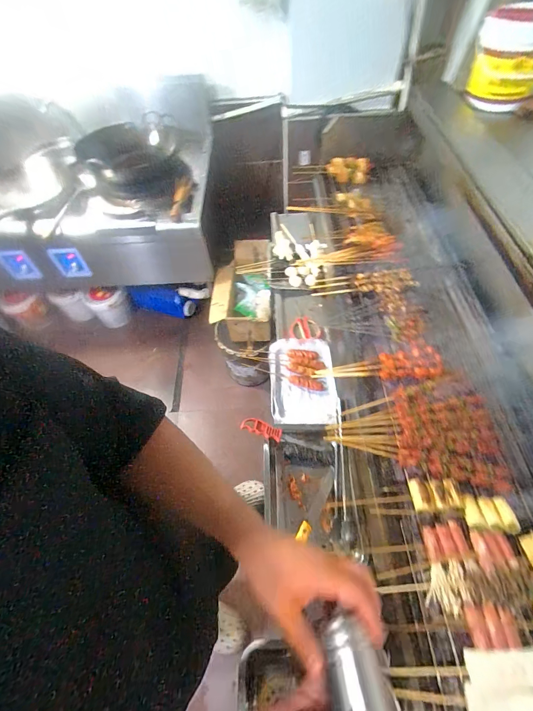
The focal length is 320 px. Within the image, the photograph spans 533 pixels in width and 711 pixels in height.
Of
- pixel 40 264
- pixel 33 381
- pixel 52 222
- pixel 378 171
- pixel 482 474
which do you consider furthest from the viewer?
pixel 40 264

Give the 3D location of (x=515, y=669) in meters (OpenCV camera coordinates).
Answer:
(0.321, 0.404, 0.414)

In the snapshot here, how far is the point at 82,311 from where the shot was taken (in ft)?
6.49

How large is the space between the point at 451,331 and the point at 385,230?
390 mm

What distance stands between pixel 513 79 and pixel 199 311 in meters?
1.66

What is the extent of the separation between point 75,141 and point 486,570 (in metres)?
2.23

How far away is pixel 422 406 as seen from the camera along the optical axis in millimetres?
629

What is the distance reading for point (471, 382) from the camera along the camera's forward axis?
0.65 metres

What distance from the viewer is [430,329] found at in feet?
2.50

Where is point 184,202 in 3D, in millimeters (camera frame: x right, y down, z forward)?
(-357, -666, 1401)

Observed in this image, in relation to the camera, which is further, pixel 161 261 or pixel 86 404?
pixel 161 261

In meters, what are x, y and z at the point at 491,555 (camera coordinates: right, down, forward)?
(0.338, 0.299, 0.482)

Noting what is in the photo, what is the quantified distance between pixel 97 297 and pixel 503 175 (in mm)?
1971

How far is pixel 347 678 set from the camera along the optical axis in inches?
11.75

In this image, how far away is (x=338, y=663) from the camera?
306mm

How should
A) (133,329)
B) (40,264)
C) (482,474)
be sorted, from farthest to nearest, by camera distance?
(133,329), (40,264), (482,474)

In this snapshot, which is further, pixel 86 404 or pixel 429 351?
pixel 429 351

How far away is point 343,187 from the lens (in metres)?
1.25

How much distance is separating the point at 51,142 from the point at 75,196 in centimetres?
34.0

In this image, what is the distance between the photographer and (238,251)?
1604 millimetres

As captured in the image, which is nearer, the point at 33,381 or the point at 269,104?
the point at 33,381

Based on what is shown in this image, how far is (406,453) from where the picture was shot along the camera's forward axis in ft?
1.92

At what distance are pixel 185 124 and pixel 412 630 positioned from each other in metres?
2.10
